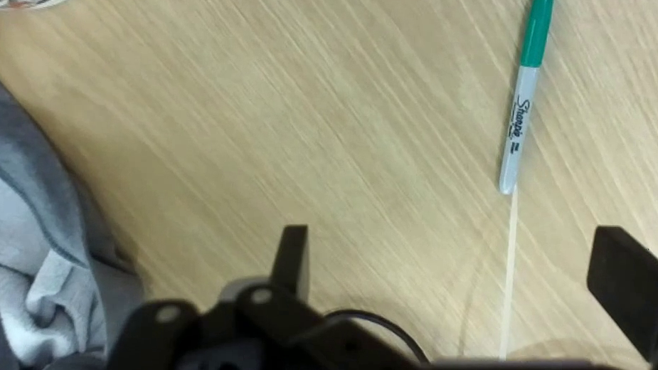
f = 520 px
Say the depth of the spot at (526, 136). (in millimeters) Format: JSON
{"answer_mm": 340}

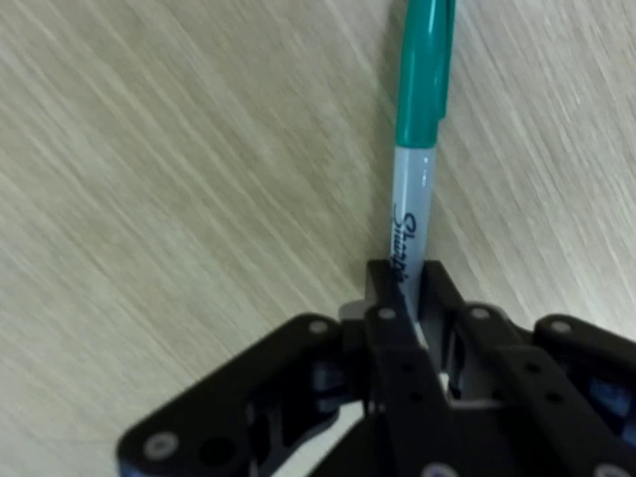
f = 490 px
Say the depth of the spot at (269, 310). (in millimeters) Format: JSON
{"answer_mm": 176}

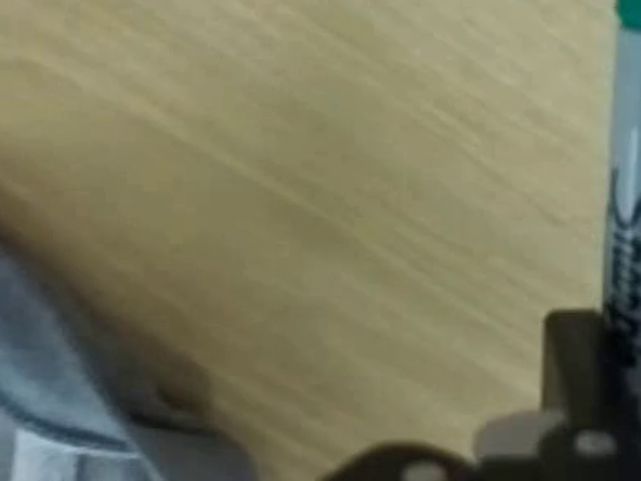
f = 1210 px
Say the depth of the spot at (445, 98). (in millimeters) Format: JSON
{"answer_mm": 326}

